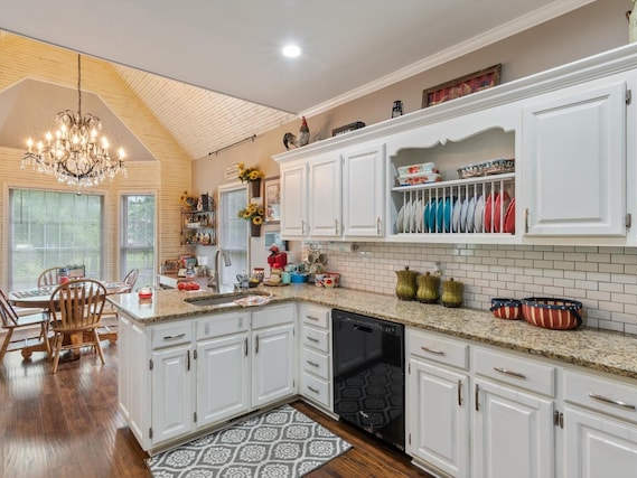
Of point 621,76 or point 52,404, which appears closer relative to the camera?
point 621,76

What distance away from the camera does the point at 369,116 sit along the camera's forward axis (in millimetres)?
3286

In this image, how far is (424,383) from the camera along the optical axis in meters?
2.16

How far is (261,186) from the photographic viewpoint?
461 centimetres

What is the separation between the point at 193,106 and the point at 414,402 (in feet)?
15.8

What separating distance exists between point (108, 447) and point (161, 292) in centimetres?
121

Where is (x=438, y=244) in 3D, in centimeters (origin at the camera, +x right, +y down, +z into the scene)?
(93, 4, 280)

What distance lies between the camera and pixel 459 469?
1995 mm

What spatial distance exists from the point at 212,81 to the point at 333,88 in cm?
111

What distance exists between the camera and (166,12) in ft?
6.91

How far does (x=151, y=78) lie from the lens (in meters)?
5.08

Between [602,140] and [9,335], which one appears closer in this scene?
[602,140]

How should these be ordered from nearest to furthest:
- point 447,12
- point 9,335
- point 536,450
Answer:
point 536,450 < point 447,12 < point 9,335

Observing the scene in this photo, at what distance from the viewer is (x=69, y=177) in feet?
13.6

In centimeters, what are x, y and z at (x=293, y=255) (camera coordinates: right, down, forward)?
(-30, 20, 408)

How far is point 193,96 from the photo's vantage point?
192 inches

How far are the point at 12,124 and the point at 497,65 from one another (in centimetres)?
627

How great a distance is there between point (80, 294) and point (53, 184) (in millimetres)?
2809

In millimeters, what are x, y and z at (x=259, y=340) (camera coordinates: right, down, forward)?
(-482, 819, 2800)

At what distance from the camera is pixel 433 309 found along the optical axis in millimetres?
2522

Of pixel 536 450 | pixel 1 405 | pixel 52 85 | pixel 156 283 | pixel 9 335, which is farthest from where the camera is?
pixel 156 283

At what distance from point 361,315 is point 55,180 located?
5.75m

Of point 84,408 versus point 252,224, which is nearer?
point 84,408
